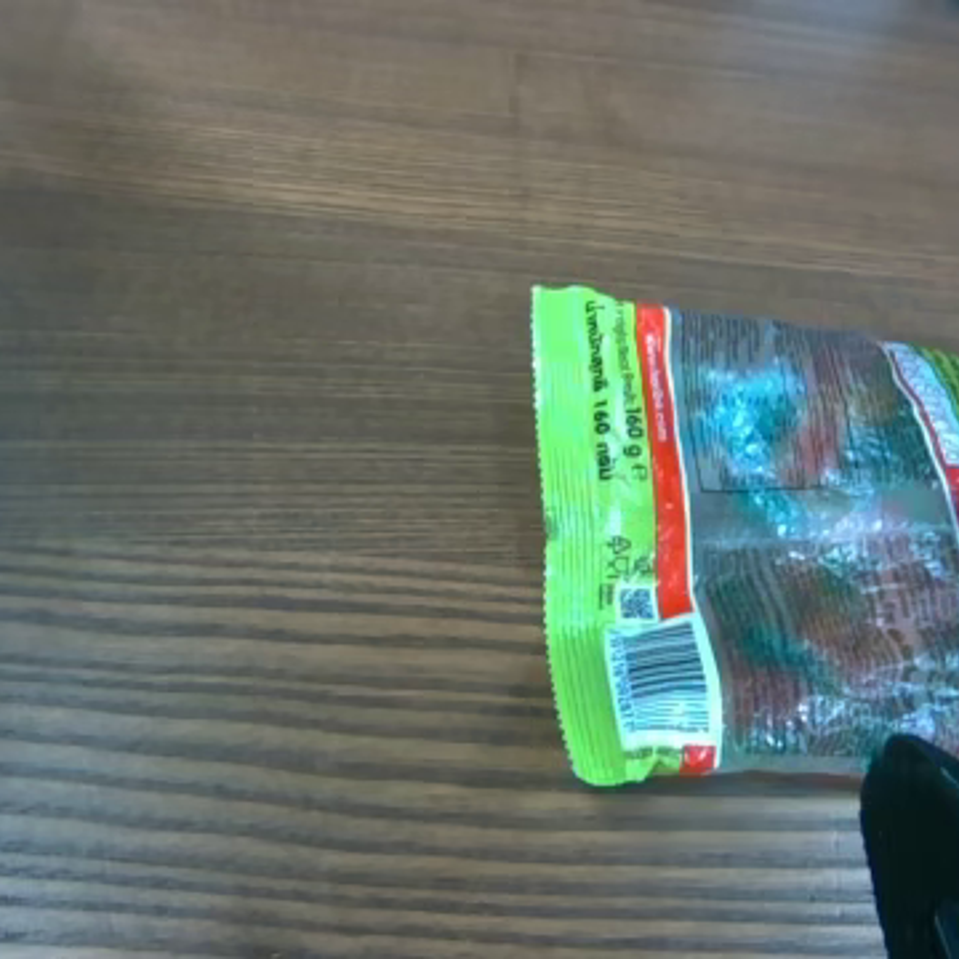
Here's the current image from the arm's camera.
The Euclidean distance from the gripper fingertips to the green packet seen at x=792, y=622 is 13.9 cm.
